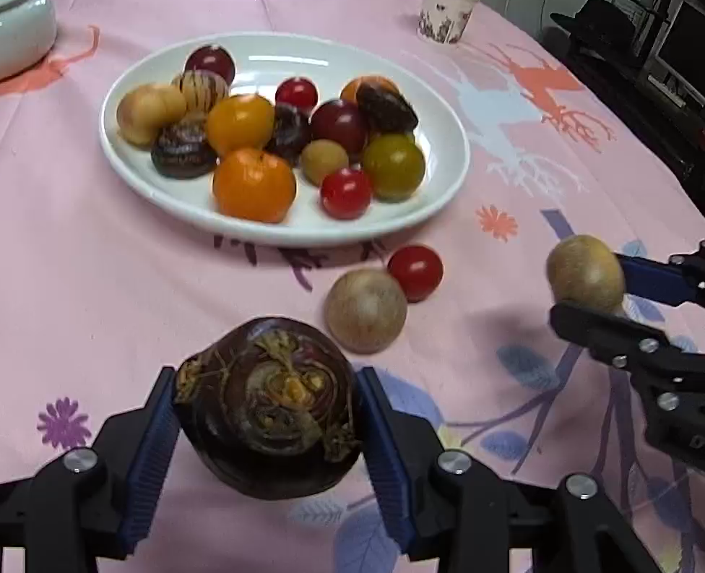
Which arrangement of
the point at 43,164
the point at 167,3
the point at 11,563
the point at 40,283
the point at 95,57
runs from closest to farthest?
the point at 11,563, the point at 40,283, the point at 43,164, the point at 95,57, the point at 167,3

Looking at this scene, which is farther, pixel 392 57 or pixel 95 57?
pixel 392 57

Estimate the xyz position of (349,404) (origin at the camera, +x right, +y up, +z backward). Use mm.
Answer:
(0, -29, -107)

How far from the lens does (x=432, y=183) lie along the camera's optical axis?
0.29m

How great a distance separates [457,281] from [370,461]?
178 mm

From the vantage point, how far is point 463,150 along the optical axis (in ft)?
0.95

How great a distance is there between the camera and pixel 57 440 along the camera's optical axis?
15.4cm

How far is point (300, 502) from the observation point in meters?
0.17

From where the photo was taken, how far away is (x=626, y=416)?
0.768ft

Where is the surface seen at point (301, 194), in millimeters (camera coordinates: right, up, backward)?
(-30, 56, -265)

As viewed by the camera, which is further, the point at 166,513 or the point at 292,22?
the point at 292,22

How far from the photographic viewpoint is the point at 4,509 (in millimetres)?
58

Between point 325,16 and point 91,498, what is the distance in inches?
20.85

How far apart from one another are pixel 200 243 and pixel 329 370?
155 mm

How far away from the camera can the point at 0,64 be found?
27.3 cm

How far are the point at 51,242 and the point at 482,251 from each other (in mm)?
266

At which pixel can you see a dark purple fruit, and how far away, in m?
[270, 403], 0.096 m

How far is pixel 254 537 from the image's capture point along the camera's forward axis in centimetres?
15.7
